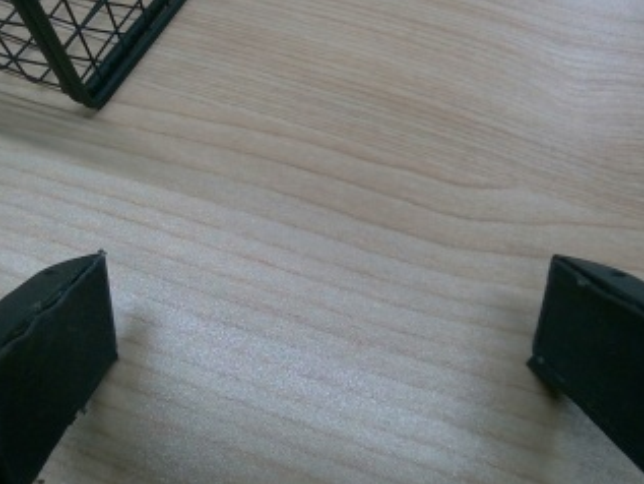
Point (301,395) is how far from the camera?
4 in, roughly.
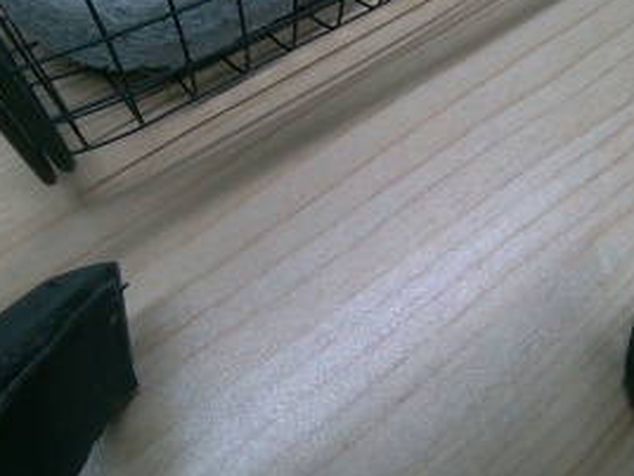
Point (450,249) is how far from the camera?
4 in, roughly.
